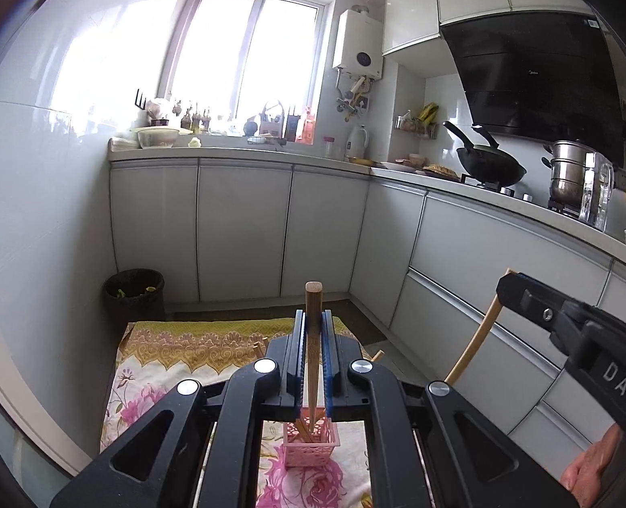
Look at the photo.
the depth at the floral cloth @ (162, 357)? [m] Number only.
0.46
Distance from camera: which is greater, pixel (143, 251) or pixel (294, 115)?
pixel (294, 115)
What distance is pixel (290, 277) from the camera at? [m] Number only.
1.24
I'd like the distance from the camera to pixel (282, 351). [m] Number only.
0.09
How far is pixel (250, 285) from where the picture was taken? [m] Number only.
1.17
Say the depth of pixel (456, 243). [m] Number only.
0.76
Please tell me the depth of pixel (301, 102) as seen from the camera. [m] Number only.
1.53
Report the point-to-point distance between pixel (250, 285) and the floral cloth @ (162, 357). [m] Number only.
0.72
